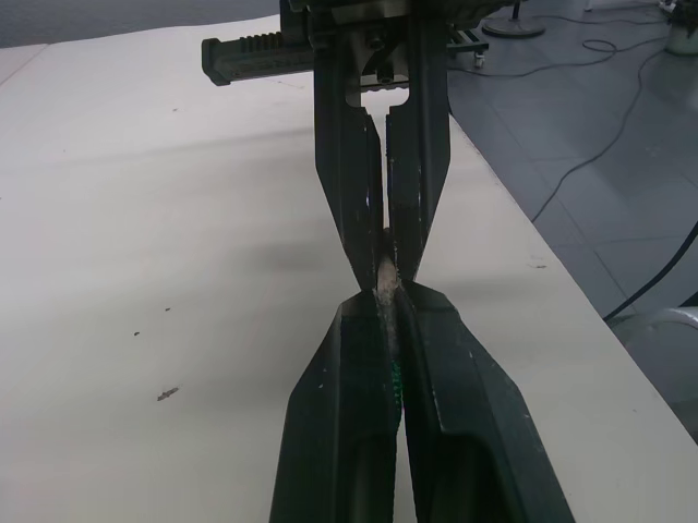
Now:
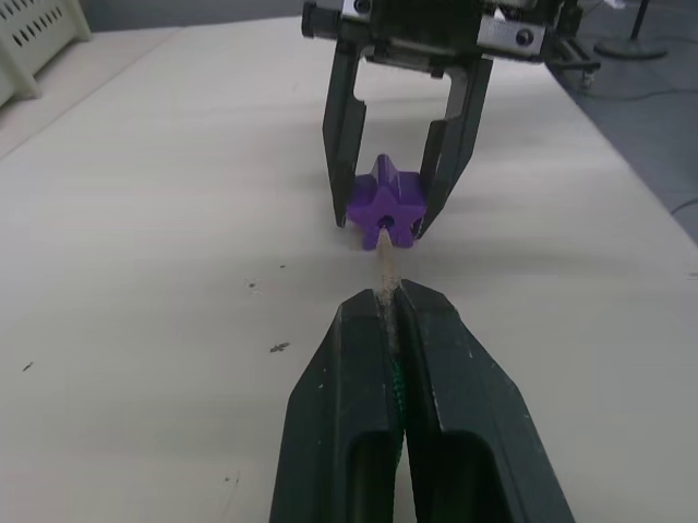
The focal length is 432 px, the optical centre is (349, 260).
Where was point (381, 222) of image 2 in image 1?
moved
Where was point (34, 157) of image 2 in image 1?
out of view
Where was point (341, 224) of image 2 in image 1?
moved
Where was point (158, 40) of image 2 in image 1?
[22, 61]
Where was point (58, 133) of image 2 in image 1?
out of view
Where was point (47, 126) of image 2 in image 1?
out of view
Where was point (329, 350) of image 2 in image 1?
on the gripper
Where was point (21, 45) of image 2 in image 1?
out of view
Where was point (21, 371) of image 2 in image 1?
out of view
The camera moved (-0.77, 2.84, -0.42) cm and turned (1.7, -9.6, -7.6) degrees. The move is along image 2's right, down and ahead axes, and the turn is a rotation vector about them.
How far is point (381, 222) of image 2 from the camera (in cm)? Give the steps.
Match in image 1: it moved, so can't triangulate
Depth by eye ~ 17.6 cm
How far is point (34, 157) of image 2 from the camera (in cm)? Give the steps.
Match in image 1: out of view, so can't triangulate
Depth by eye ~ 30.4 cm
